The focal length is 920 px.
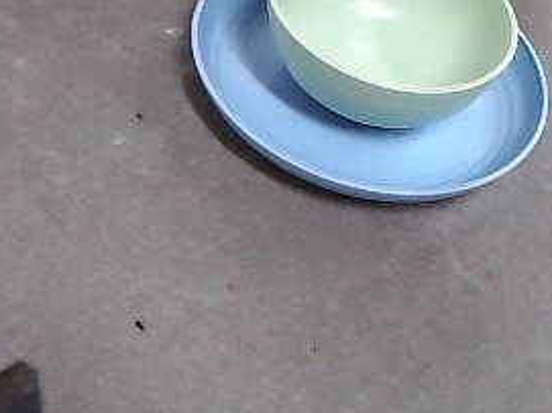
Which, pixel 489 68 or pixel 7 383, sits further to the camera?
pixel 489 68

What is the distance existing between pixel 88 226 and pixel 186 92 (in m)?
0.10

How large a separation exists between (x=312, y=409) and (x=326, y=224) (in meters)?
0.10

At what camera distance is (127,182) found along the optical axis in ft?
1.47

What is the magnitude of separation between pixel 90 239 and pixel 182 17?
165mm

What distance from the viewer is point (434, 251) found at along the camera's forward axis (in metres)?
0.45

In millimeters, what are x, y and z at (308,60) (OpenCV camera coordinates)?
(16, -71, 448)

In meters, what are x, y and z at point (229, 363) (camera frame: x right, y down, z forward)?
(-0.019, 0.065, 0.395)

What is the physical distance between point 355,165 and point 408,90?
0.176ft

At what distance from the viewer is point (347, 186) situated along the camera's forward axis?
0.44 metres

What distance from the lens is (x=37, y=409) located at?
0.423 ft

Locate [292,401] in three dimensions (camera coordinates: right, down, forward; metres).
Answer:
(0.007, 0.081, 0.388)

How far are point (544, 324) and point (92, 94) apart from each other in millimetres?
252

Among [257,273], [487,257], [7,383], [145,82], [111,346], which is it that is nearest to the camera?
[7,383]

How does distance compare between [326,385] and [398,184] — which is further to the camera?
[398,184]

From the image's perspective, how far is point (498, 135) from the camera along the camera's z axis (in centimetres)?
49.5

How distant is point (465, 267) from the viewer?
447mm

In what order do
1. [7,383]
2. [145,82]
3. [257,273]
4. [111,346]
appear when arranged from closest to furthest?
[7,383] → [111,346] → [257,273] → [145,82]

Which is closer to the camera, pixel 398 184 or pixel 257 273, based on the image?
pixel 257 273

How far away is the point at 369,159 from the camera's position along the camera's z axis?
0.47 m

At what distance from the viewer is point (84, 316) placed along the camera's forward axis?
1.310 ft

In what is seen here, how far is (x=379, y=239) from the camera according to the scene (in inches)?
17.71
